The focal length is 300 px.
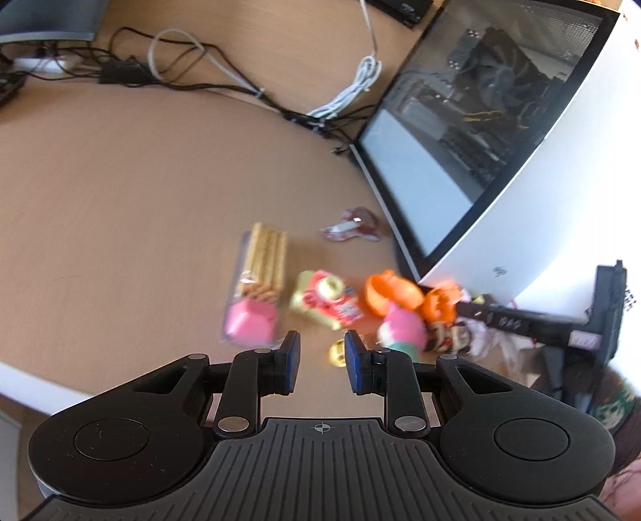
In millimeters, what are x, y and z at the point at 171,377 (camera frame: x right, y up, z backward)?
(-46, -33, -84)

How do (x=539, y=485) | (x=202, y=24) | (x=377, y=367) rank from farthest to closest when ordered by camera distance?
(x=202, y=24) → (x=377, y=367) → (x=539, y=485)

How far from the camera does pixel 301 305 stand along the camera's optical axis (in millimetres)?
298

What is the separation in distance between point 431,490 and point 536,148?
274mm

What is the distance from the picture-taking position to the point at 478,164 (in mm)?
272

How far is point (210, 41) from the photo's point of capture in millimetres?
433

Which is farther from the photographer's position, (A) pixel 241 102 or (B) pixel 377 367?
(A) pixel 241 102

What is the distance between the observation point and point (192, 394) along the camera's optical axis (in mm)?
75

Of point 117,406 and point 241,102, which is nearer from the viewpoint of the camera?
point 117,406

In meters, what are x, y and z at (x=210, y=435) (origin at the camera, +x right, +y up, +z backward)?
(-0.025, -0.038, -0.061)

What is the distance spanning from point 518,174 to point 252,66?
1.657 feet

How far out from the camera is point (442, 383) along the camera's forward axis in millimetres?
87

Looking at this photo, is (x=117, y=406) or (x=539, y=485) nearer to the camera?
(x=539, y=485)

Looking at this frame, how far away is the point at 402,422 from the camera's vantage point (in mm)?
63

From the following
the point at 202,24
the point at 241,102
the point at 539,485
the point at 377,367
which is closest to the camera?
the point at 539,485

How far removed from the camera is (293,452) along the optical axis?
0.178 ft

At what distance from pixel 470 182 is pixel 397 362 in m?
0.256

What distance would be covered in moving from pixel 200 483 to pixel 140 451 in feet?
0.055

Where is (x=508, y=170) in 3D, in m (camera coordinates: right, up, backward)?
(0.174, 0.092, -0.234)

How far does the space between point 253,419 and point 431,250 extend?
0.300 meters

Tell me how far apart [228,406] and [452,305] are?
1.037 feet

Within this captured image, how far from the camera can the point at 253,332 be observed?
0.251 m

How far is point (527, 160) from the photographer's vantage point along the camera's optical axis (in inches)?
8.37
